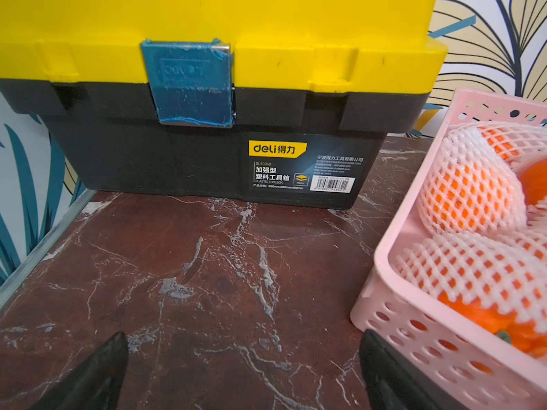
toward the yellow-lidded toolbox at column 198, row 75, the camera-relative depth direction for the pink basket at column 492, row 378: farther
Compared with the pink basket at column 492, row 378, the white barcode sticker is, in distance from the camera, farther.
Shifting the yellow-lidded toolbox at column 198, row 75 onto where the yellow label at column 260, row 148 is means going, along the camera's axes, 50 millimeters to the right, 39 millimeters down and 50 millimeters forward.
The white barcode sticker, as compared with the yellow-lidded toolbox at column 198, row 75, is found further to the right in the image.
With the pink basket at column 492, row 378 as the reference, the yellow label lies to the left in the picture.
